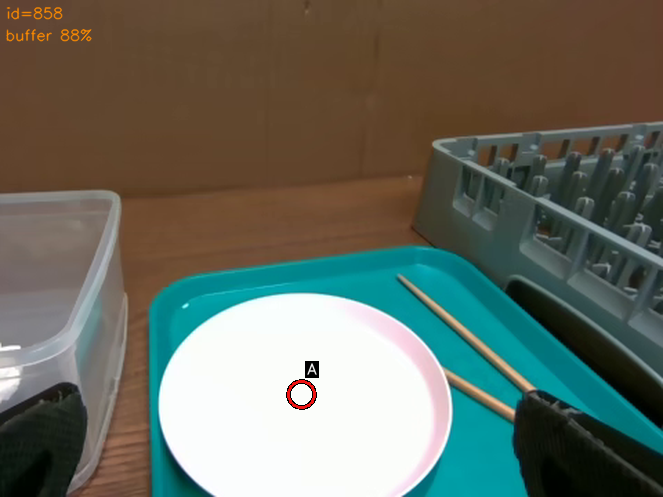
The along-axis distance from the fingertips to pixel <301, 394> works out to 6.3in.
